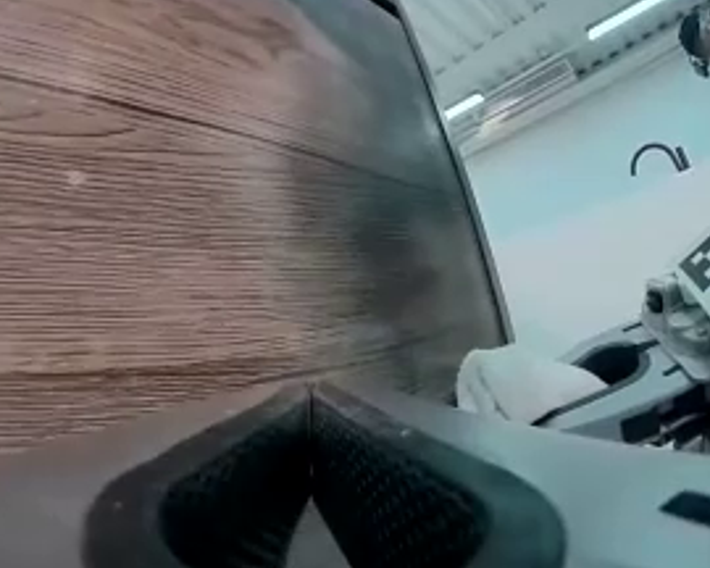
> The surface at <432, 114> vs the surface at <211, 348>: is the first one farther from the camera? Return JSON.
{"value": true}
> The surface at <356, 230> vs the surface at <503, 111>: is the first one farther from the camera? Return JSON.
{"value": false}
> The surface at <111, 156> vs the surface at <485, 119>: is the first one farther from the camera? Return JSON.
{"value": false}
> Guess how far the surface at <259, 51> is from the lens. Answer in millimetres. Return JSON.
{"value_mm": 195}
> how far the surface at <356, 230> from the surface at <259, 51>
Answer in millimetres. Return JSON.
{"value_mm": 119}
